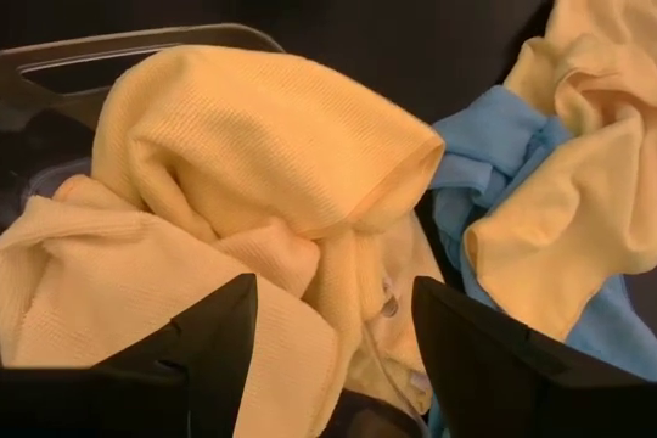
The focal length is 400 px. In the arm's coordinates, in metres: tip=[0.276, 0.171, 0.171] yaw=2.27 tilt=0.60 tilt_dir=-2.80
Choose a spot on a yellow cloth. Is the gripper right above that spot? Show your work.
Yellow cloth: pixel (276, 164)
Going straight down, the gripper lands at: (290, 292)
Gap right in the image ~ -0.008 m
Gap up in the image ~ 0.056 m
Image right, in the arm's axes = (cos(yaw), sin(yaw)) = (cos(2.27), sin(2.27)) = (-0.644, 0.765)
Image up, in the arm's axes = (-sin(yaw), cos(yaw)) = (-0.765, -0.644)
Move = gap right * image right + gap up * image up = -0.008 * (-0.644, 0.765) + 0.056 * (-0.765, -0.644) = (-0.038, -0.042) m
Goal = tip + move = (0.276, 0.171) + (-0.038, -0.042) = (0.238, 0.129) m
Distance to move = sqrt((-0.038)**2 + (-0.042)**2) = 0.057 m
Lined up (within 0.02 m)? 0.057 >= 0.02, so no
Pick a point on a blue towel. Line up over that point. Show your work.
Blue towel: pixel (500, 138)
Going straight down, the gripper lands at: (290, 292)
Gap right in the image ~ 0.187 m
Gap up in the image ~ 0.123 m
Image right, in the arm's axes = (cos(yaw), sin(yaw)) = (cos(2.27), sin(2.27)) = (-0.644, 0.765)
Image up, in the arm's axes = (-sin(yaw), cos(yaw)) = (-0.765, -0.644)
Move = gap right * image right + gap up * image up = 0.187 * (-0.644, 0.765) + 0.123 * (-0.765, -0.644) = (-0.215, 0.064) m
Goal = tip + move = (0.276, 0.171) + (-0.215, 0.064) = (0.061, 0.235) m
Distance to move = sqrt((-0.215)**2 + 0.064**2) = 0.224 m
Lined up to begin with (within 0.02 m)? 0.224 >= 0.02, so no
